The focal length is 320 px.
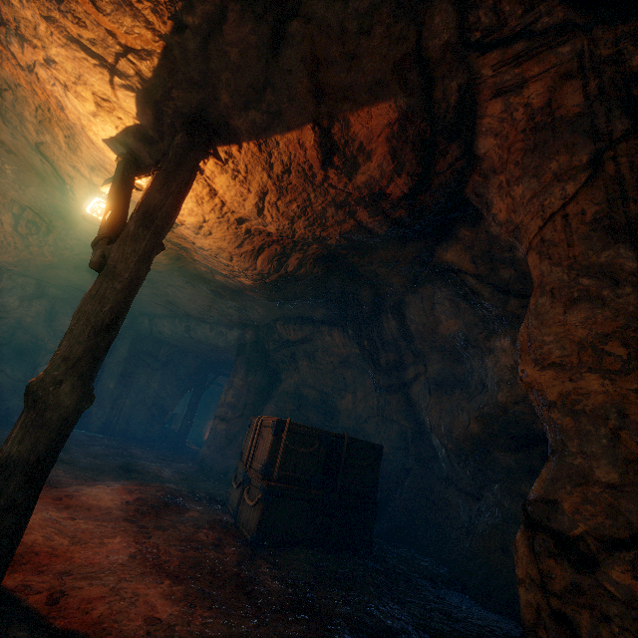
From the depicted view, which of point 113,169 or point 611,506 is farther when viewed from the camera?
point 113,169

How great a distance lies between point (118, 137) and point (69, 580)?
5.02 m

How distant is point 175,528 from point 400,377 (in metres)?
6.28

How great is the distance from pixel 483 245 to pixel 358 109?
2753mm

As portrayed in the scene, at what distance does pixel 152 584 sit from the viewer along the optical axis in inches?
110

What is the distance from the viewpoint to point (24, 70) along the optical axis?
4.27m

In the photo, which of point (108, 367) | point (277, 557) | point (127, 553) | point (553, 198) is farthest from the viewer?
point (108, 367)

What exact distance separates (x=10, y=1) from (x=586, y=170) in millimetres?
5829

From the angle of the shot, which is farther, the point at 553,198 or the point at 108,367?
the point at 108,367

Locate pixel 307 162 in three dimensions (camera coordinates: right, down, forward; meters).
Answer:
(-0.15, -2.04, 4.16)

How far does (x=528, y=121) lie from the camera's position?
116 inches

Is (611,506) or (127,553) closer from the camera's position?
(611,506)

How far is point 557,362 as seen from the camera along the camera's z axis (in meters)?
2.30

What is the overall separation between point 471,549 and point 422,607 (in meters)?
1.92

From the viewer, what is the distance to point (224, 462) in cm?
1047

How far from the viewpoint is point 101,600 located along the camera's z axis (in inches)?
94.8

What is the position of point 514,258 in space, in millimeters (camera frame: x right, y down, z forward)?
(2739, -843, 4461)

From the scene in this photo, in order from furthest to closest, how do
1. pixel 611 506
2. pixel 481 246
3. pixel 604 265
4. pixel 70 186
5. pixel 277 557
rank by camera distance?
1. pixel 70 186
2. pixel 481 246
3. pixel 277 557
4. pixel 604 265
5. pixel 611 506

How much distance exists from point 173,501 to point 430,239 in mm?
6327

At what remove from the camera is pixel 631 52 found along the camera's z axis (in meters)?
2.30

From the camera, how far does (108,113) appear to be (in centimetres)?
414

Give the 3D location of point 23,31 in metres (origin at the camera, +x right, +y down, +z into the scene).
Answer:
(-3.38, -3.28, 3.64)

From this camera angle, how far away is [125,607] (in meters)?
2.40
